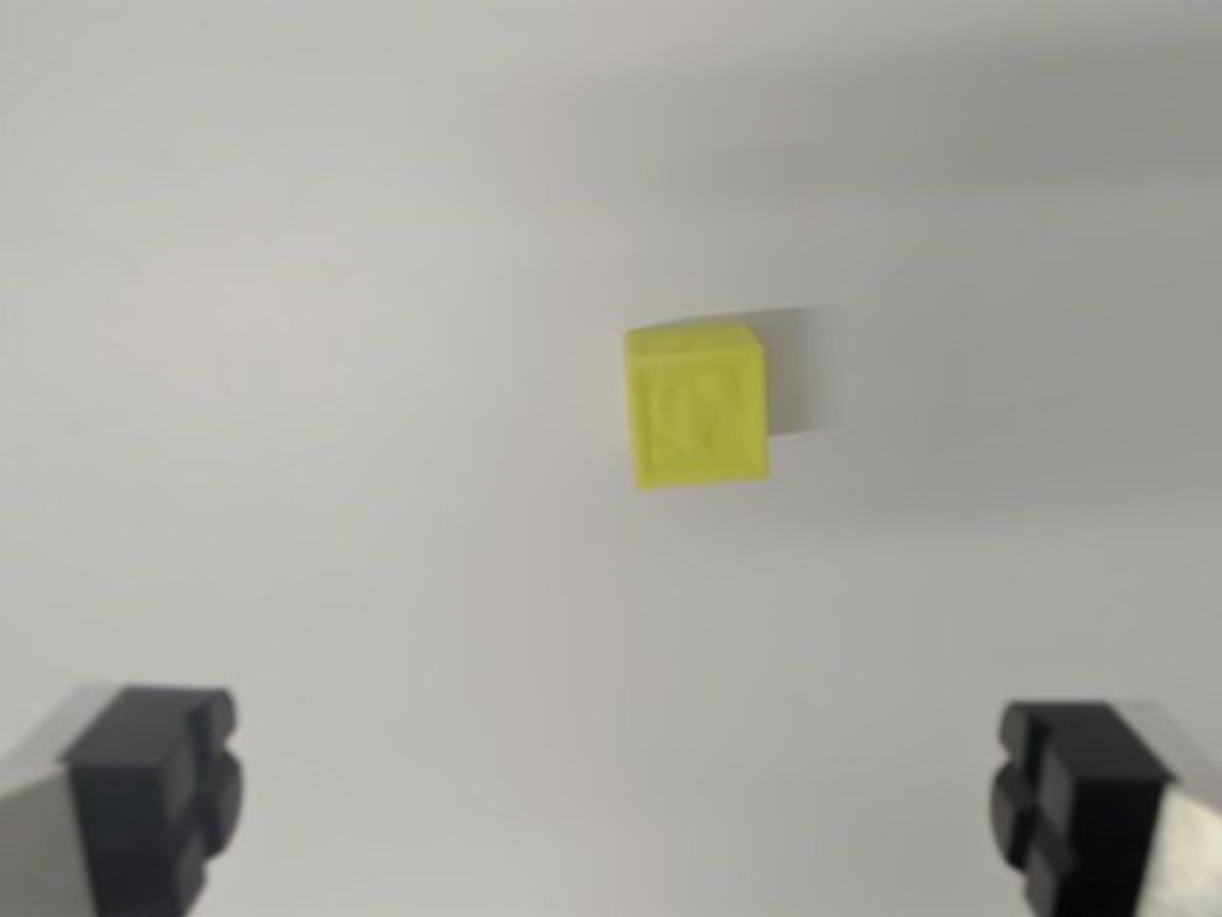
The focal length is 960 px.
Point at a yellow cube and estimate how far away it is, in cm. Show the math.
Location: (697, 409)
Opposite edges: (691, 328), (703, 482)
Apparent size = √((703 - 691)² + (482 - 328)²) = 154 px
Real size ≈ 6.5 cm
Distance = focal length · real size / apparent size = 960 · 6.5 / 154 = 40.5 cm
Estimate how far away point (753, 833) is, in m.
0.50
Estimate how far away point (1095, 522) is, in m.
0.45
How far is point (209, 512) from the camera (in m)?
0.45
